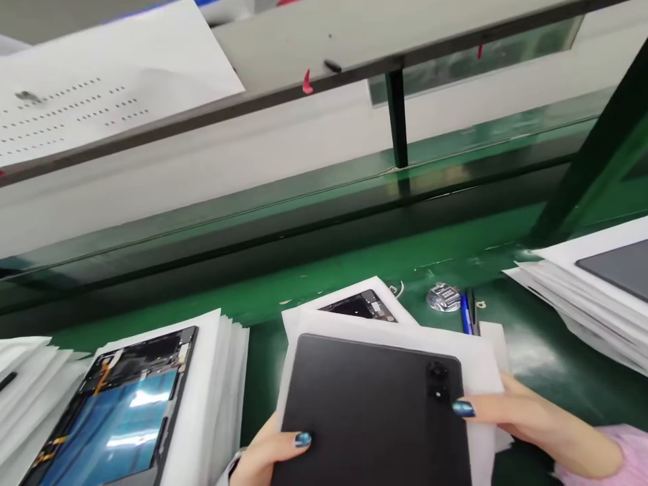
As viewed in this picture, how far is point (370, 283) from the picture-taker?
0.387 m

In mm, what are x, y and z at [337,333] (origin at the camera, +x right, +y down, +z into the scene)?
(15, 125, 220)

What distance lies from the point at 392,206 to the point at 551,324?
52.0 cm

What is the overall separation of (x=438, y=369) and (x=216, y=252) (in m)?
0.701

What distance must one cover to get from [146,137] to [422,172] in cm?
95.4

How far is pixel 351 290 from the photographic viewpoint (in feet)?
1.267

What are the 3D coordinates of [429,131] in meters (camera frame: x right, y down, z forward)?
(0.695, -0.970, 1.310)

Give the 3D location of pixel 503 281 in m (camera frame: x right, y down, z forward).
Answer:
(0.328, 0.093, 0.357)

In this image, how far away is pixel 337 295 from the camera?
0.387 meters

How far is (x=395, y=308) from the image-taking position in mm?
336

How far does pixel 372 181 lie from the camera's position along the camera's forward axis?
2.767 ft

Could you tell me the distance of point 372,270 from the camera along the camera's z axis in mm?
463

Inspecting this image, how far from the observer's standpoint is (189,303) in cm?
57.5

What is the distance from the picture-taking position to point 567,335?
0.912 ft

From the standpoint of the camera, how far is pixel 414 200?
0.658 metres
